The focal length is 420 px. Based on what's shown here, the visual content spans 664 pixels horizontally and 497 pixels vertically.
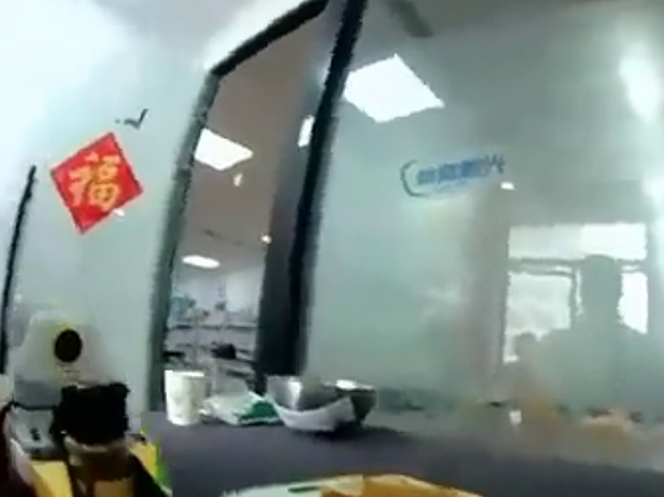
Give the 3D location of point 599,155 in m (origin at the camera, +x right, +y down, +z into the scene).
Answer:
(0.465, -0.197, 0.640)

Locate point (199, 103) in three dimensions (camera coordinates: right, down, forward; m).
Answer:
(-0.689, -0.756, 1.983)

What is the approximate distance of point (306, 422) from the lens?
0.64m

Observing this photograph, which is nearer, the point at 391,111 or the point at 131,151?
the point at 391,111

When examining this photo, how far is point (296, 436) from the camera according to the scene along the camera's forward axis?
0.63m

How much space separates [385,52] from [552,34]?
19.16 inches

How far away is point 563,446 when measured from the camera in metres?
0.55

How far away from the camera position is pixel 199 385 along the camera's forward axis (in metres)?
0.68

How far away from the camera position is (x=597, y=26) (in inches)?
27.60

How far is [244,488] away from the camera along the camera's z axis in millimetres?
350

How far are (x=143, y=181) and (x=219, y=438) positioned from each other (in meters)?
1.51

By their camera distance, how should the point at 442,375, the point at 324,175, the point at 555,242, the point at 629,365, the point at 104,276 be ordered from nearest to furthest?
the point at 629,365
the point at 555,242
the point at 442,375
the point at 324,175
the point at 104,276

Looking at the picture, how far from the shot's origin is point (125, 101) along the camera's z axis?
5.666 feet

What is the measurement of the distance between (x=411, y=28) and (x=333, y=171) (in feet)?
1.59

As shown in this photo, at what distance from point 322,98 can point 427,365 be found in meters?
0.82

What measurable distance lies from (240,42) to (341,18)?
77.6cm

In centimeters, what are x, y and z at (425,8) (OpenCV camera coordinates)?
(22.4, -72.7, 108.0)

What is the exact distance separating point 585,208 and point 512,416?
39.5cm

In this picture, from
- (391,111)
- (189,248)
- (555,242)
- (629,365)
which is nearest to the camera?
(629,365)

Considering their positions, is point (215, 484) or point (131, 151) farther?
point (131, 151)

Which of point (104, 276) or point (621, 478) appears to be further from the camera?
point (104, 276)

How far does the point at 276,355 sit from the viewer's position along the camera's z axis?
1.03 m

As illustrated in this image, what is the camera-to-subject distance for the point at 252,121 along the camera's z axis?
67.44 inches
